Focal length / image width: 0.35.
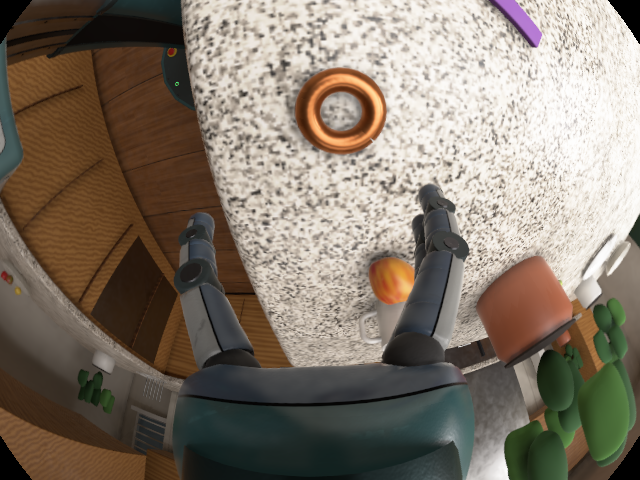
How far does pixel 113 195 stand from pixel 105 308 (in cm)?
70.3

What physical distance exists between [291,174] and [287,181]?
10 millimetres

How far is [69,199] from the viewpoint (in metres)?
0.639

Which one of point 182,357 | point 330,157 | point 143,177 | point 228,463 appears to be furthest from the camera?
point 182,357

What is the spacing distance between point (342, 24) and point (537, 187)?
14.86 inches

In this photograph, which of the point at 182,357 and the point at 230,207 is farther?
the point at 182,357

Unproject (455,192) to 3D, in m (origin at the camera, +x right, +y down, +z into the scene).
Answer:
(0.182, -0.064, 0.261)

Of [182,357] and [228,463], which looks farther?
[182,357]

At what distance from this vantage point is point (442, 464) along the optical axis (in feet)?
0.063

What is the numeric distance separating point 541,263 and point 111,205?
1945 millimetres

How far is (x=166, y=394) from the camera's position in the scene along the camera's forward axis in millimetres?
1653

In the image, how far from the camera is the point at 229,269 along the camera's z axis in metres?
1.764

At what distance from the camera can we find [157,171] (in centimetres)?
115.6

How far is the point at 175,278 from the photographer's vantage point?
7.5 centimetres

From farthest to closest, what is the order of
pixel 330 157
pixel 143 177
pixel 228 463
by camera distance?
pixel 143 177 → pixel 330 157 → pixel 228 463

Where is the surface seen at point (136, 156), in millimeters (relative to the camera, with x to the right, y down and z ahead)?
(-1200, -546, 1063)

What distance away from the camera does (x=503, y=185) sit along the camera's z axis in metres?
0.250

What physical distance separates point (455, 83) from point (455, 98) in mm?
18

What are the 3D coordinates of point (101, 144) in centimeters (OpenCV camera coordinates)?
(-133.3, -58.2, 82.4)

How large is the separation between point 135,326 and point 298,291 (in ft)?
4.948

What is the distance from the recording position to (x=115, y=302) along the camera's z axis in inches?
37.88

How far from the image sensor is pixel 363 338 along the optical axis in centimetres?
36.2

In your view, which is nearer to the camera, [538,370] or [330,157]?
[330,157]
